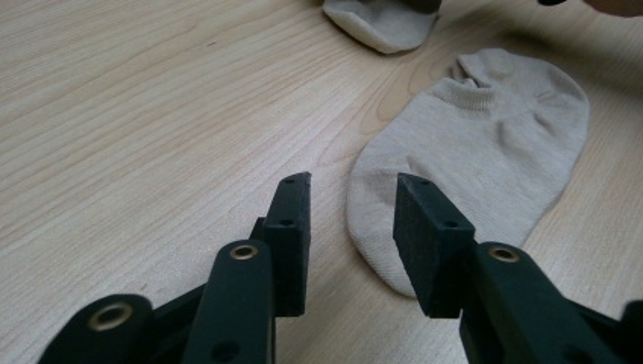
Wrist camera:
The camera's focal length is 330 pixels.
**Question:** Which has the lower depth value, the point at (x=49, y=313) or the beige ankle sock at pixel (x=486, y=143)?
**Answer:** the point at (x=49, y=313)

